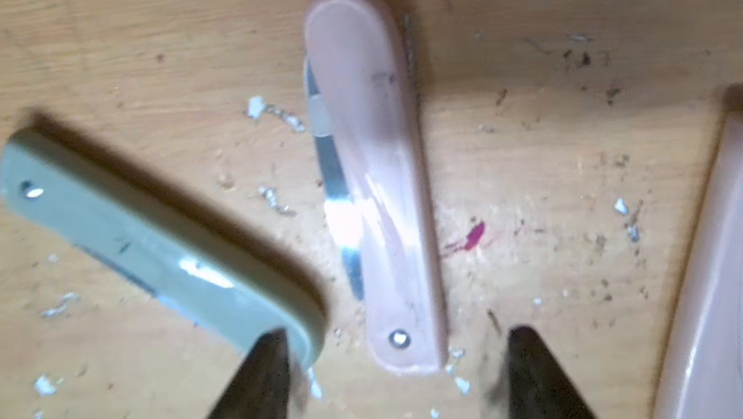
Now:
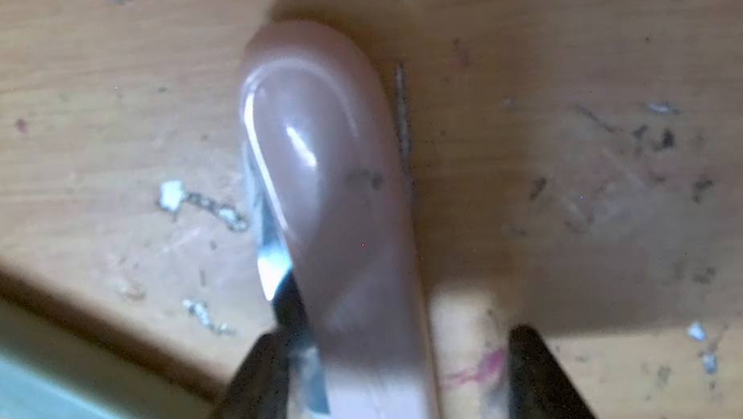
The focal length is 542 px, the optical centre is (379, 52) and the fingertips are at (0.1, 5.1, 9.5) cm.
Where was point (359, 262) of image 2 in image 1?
[380, 140]
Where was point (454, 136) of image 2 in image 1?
[443, 60]
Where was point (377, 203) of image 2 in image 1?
[391, 95]
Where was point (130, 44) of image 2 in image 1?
[234, 1]
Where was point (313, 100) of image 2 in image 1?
[350, 24]
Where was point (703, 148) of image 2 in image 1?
[610, 65]
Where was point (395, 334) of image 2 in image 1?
[406, 197]
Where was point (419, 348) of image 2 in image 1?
[423, 213]
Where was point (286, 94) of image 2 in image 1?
[333, 19]
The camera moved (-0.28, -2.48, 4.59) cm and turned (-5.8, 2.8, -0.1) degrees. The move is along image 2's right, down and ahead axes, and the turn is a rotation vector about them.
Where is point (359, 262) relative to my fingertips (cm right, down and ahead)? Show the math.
Same point in image 1: (380, 140)
Lens distortion: small
Without the rotation = (380, 140) rotated by (5.8, -2.8, 0.1) degrees = (354, 84)
Disparity in y = 84 - 262 = -178 px
Pixels from centre = 84 - 52 = 32 px
Depth = (focal length * move down - pixels from centre * move ahead) / disparity = (542 * (-2.48) - 32 * 4.59) / (-178) = (-1344.16 - 146.88) / (-178) = -1491.04 / (-178) = 8.4 cm
Right of the camera ≈ -0.3 cm
Down from the camera ≈ 3.0 cm
From the fingertips = (right, down, depth) - fingertips = (-0.3, 3.0, 8.4) - (0.1, 5.1, 9.5) = (-0.4, -2.1, -1.1) cm
Would the fingertips close on that exact spot? no
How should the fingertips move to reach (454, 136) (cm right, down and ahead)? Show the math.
Same point in image 1: (443, 60)
Lens distortion: small
Without the rotation = (443, 60) rotated by (5.8, -2.8, 0.1) degrees = (416, 5)
Disparity in y = 5 - 136 = -131 px
Pixels from centre = 5 - 52 = -47 px
Depth = (focal length * move down - pixels from centre * move ahead) / disparity = (542 * (-2.48) - (-47) * 4.59) / (-131) = (-1344.16 - (-215.73)) / (-131) = -1128.43 / (-131) = 8.6 cm
Right of the camera = (x - centre x) * depth / focal length = (454 - 379) * 8.6 / 542 = 1.2 cm
Down from the camera = (y - centre y) * depth / focal length = (136 - 52) * 8.6 / 542 = 1.3 cm
From the fingertips = (right, down, depth) - fingertips = (1.2, 1.3, 8.6) - (0.1, 5.1, 9.5) = (1.1, -3.8, -0.9) cm
Would the fingertips close on that exact spot? no
